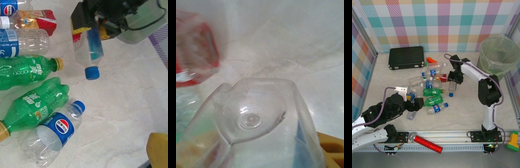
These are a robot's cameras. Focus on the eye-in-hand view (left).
the blue-labelled bottle near (54, 132) left-right relation to gripper:
left
